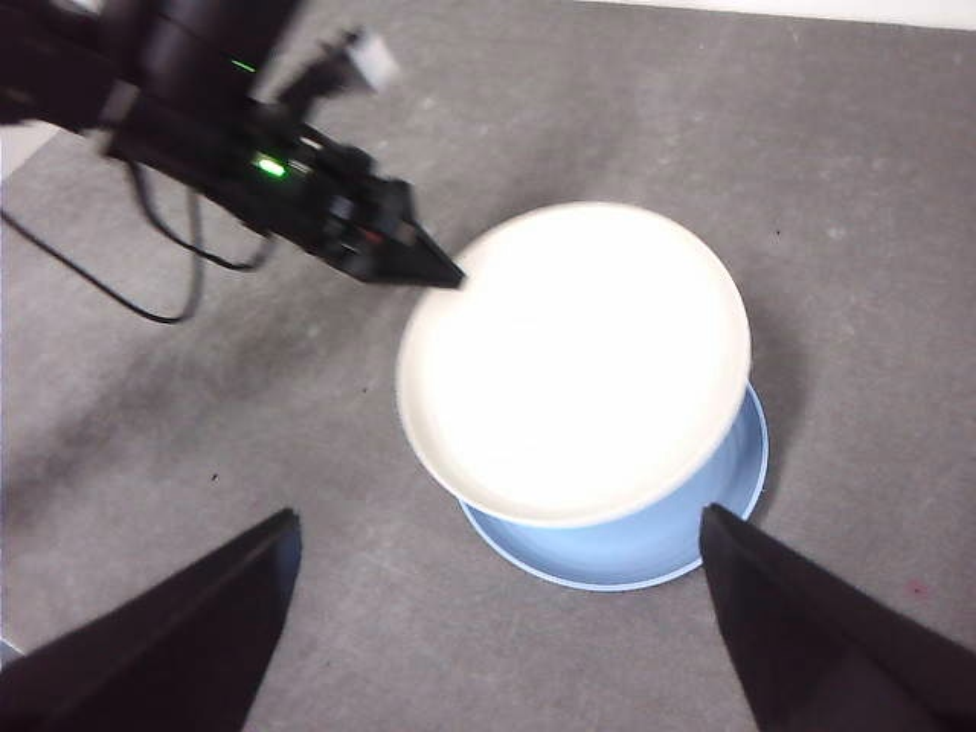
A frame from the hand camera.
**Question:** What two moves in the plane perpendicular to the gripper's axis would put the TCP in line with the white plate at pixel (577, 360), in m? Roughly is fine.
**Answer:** 0.04 m to the right, 0.07 m down

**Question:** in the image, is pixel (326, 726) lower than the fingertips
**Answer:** yes

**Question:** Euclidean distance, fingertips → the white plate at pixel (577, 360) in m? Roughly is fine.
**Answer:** 0.28 m

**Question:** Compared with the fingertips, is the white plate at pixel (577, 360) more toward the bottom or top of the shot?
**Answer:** top

